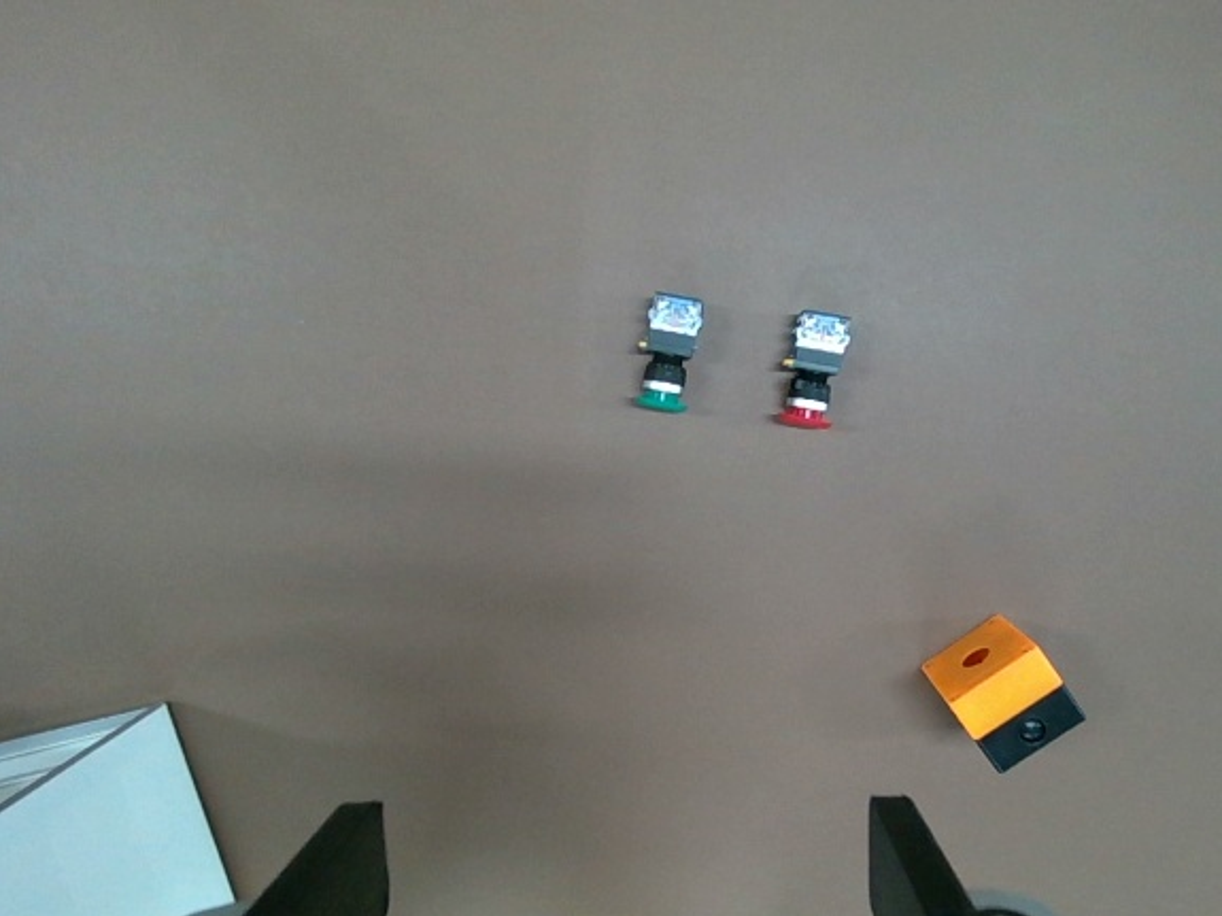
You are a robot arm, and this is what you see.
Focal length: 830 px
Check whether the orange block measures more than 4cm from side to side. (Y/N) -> Y.
